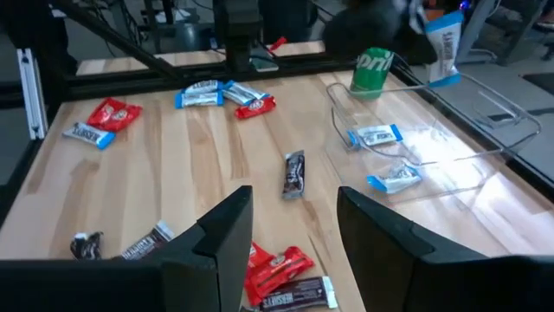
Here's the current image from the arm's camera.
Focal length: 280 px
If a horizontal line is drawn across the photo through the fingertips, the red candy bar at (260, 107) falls above it.
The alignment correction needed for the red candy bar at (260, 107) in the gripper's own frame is 40 millimetres to the left and 48 millimetres down.
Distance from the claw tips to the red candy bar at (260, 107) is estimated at 441 millimetres.
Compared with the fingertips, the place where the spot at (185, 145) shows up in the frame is higher.
